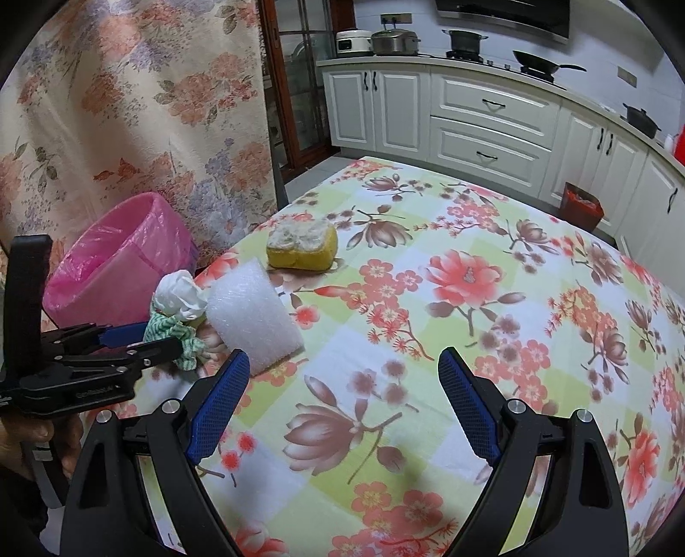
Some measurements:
What does the yellow sponge at <308, 246> measure across?

7.0 centimeters

Can you tell me which is farther away, the white foam block at <246, 312> or the white tissue at <179, 298>?

the white tissue

Based on this photo, what's the distance between the white foam block at <246, 312> and the yellow sponge at <308, 246>?

9.5 centimeters

